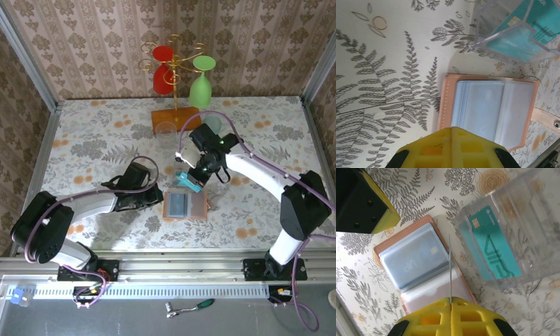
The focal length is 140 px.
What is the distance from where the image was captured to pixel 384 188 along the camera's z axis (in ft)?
0.690

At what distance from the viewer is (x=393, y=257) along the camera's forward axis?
0.660 ft

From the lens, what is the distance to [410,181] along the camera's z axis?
20.4 cm

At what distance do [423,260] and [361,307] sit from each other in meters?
0.144

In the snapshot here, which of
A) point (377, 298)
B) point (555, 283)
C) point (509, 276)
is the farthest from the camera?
point (377, 298)

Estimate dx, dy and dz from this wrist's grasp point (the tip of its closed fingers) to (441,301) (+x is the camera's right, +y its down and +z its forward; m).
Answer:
(-0.005, -0.006, -0.011)

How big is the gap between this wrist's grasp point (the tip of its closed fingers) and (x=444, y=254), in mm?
102

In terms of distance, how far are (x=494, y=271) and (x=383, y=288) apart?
17.6cm

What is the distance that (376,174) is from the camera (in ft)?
0.692

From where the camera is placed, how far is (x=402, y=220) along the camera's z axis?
210 millimetres

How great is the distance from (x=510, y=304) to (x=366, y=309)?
0.761 ft

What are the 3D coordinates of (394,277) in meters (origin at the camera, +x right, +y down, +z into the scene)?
(-0.080, 0.038, 0.201)

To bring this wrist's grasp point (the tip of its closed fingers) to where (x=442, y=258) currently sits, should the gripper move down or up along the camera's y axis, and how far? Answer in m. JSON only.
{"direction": "up", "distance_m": 0.026}

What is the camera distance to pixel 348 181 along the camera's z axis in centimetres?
11.5

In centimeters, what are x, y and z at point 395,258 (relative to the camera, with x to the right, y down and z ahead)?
(-7.8, 0.9, 20.0)

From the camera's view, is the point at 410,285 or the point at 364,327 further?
the point at 364,327

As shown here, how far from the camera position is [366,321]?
0.231 meters

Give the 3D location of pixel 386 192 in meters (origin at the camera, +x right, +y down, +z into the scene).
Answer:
(-0.097, -0.093, 0.210)

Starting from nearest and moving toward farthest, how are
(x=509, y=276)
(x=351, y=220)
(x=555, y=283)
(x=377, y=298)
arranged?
1. (x=351, y=220)
2. (x=509, y=276)
3. (x=555, y=283)
4. (x=377, y=298)

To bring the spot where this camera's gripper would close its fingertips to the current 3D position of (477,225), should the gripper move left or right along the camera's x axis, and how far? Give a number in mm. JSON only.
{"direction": "right", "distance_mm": 34}

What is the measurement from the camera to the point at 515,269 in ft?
0.493

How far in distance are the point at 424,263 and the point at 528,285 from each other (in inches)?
5.92

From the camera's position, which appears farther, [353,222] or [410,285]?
[410,285]

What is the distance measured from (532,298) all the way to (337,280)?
0.313 meters

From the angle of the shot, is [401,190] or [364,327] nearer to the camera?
[401,190]

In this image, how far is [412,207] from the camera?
0.677 ft

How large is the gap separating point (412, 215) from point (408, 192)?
0.036 m
